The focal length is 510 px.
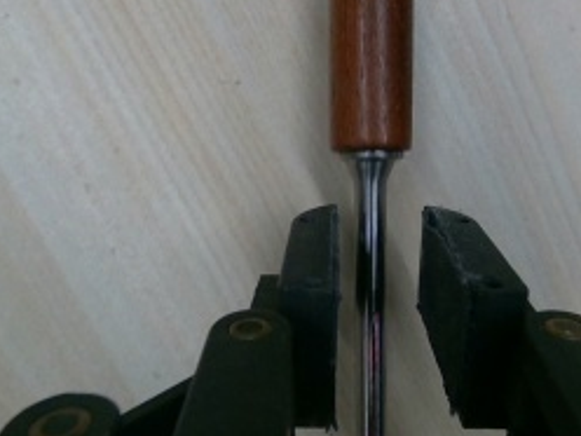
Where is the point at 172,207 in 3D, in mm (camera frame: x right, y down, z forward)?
(-27, -2, 119)

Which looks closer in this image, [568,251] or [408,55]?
[408,55]

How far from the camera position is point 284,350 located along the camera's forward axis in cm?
6.6

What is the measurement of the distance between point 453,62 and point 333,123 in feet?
0.157

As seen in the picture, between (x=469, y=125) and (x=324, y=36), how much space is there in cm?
4.0

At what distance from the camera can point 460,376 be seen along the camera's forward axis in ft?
0.244

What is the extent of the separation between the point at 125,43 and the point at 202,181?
0.035 meters

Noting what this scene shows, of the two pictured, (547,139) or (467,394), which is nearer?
(467,394)

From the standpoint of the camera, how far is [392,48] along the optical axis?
8.4 centimetres

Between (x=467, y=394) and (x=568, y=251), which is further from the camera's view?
(x=568, y=251)

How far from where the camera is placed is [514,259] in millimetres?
122

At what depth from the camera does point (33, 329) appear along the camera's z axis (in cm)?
12.1

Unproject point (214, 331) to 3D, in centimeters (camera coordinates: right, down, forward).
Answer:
(-1.0, 1.5, 7.0)

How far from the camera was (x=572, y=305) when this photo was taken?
0.403 ft

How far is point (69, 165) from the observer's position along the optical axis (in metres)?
0.118

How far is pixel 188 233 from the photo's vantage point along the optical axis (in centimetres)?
12.0

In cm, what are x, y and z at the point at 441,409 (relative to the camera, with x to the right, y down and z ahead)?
(3.8, 4.8, 12.4)

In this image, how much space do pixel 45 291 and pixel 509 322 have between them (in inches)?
3.93

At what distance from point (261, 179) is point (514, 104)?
0.064 metres

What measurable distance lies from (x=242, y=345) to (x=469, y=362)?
3.3 centimetres

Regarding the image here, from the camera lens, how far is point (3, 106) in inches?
4.62
